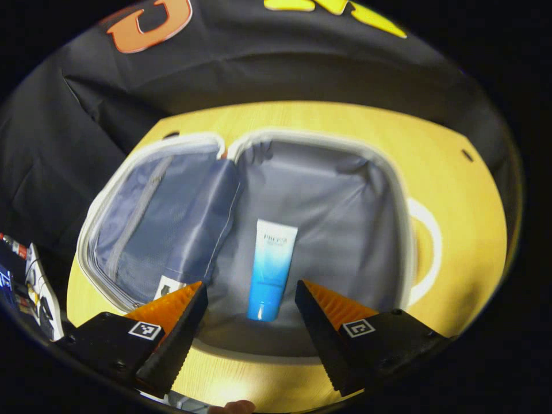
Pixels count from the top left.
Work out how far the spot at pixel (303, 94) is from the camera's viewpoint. about 39.2 centimetres
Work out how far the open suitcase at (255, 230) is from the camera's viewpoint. about 22.3 centimetres
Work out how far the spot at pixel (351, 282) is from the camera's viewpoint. about 18.0 centimetres
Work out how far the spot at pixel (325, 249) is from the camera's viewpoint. about 20.7 centimetres
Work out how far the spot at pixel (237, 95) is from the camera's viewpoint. about 40.5 centimetres
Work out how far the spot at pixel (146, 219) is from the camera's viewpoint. about 20.7 centimetres
